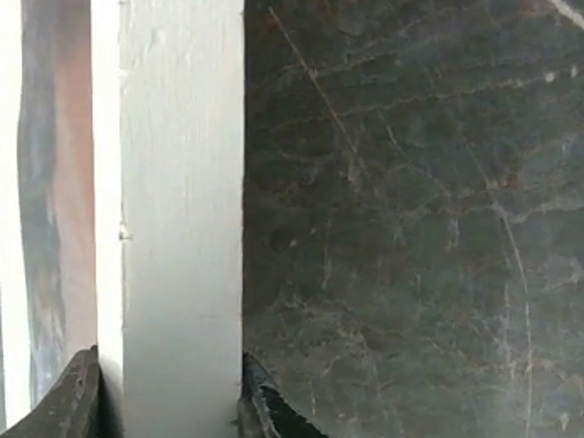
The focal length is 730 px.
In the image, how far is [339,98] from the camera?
0.967 feet

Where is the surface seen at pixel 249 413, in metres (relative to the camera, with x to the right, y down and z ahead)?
(-0.006, 0.029, 0.107)

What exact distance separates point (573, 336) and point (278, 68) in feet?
0.498

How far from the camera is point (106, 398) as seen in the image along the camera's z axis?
0.115 metres

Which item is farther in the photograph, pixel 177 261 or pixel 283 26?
pixel 283 26

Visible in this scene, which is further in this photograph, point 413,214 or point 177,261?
point 413,214

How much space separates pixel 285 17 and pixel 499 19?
87 mm

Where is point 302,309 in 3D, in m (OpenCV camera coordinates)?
(0.003, 0.038, 0.309)

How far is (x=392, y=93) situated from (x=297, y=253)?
0.245 feet

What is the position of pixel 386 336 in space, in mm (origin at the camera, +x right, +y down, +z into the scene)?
(35, 46, 287)

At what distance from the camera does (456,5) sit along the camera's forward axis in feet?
0.874

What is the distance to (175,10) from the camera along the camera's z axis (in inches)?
4.72

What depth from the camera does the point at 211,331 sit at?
4.74 inches

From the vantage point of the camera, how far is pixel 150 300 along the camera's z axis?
11.7 cm

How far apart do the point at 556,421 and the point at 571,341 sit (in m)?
0.028

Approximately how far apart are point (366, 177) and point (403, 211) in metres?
0.020

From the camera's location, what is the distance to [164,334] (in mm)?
117

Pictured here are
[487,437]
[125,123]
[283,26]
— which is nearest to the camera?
[125,123]

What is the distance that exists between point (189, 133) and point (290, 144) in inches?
7.46

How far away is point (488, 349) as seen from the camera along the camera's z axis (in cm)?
26.5

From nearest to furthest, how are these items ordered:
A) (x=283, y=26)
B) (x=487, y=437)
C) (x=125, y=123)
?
(x=125, y=123) < (x=487, y=437) < (x=283, y=26)

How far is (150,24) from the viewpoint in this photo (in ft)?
0.387
